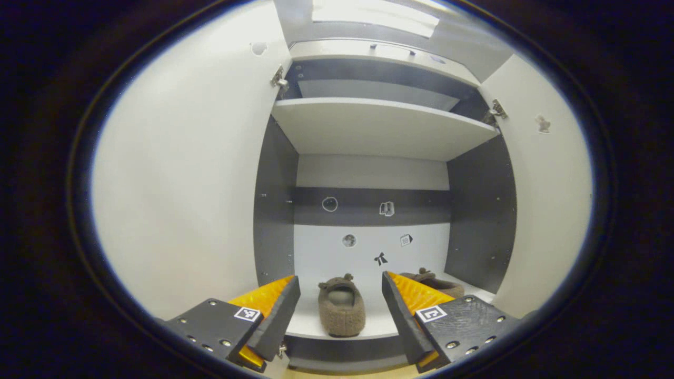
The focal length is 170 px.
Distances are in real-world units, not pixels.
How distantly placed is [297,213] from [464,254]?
0.533 meters

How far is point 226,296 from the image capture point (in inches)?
4.33

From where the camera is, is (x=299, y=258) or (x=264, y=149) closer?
(x=264, y=149)

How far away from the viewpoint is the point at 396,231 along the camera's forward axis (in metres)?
0.474

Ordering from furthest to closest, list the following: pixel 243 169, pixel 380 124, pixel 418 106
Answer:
pixel 380 124
pixel 418 106
pixel 243 169

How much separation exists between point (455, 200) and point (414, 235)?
194 mm

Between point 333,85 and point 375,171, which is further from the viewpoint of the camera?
point 375,171

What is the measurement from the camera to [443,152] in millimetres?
425

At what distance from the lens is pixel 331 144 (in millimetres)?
431

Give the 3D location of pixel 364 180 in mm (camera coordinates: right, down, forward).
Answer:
(80, -38, 500)

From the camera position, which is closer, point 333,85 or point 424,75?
point 424,75

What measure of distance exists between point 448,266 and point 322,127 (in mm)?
611

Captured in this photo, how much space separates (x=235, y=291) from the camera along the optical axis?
0.422 feet

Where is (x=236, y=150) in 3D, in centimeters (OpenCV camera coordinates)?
(-10.6, -4.8, 15.0)

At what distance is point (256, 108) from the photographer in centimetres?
17.1

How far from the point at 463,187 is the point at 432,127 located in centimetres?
26.4

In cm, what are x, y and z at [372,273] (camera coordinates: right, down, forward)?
(10.5, 28.6, 45.2)

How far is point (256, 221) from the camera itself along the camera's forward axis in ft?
0.774

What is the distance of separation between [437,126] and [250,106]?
0.342 m

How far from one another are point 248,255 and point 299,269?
34.0 cm

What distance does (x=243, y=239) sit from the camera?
0.167 metres

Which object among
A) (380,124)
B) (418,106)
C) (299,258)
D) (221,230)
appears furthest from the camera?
(299,258)

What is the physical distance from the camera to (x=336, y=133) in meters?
0.367
